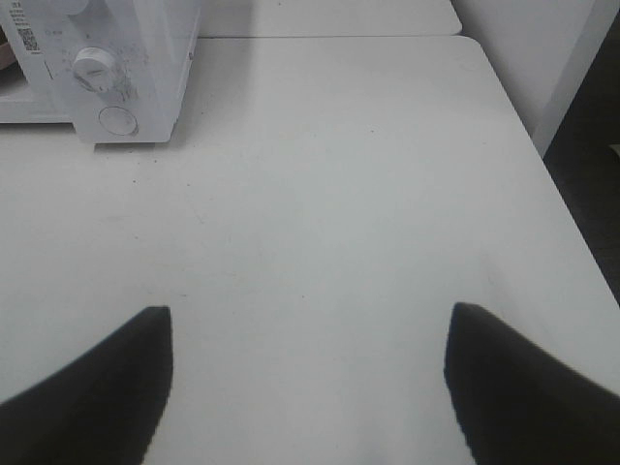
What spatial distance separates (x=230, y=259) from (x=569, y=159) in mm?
1528

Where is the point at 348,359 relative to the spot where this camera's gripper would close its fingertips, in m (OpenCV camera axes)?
(0.030, 0.081, 0.253)

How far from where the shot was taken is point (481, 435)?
102 mm

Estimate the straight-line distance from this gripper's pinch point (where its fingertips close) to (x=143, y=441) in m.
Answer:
0.043

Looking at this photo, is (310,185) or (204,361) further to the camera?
(310,185)

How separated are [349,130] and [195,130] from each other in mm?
178

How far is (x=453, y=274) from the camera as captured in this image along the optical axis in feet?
1.409

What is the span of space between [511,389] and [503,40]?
669mm

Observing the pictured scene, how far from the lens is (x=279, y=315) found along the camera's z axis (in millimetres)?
400

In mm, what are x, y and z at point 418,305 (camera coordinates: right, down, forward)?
(92, 77, 408)

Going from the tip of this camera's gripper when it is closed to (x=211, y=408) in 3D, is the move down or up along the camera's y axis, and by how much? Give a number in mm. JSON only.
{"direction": "down", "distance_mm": 108}

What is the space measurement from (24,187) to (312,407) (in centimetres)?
36.4

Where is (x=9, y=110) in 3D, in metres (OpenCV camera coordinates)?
(-0.302, -0.104, 0.491)

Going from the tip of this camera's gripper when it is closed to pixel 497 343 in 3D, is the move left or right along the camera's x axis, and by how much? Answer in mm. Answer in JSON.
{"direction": "right", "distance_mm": 37}

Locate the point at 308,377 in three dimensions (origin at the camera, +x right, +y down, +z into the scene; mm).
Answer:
(-1, 123, 364)

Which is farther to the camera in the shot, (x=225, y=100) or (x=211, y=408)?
(x=225, y=100)

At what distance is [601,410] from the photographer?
0.073m

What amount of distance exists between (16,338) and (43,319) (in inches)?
0.88

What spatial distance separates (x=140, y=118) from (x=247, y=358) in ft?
0.885

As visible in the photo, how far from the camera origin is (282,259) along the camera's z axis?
438 mm

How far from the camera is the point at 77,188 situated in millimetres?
495

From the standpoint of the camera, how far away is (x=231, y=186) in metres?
0.500

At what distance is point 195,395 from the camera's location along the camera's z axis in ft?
1.166

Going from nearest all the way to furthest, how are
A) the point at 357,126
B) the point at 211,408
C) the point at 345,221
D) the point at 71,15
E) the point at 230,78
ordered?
the point at 211,408 < the point at 71,15 < the point at 345,221 < the point at 357,126 < the point at 230,78

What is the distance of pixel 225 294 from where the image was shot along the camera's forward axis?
1.354 feet

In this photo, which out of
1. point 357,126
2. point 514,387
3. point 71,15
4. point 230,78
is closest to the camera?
point 514,387

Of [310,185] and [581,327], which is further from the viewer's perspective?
[310,185]
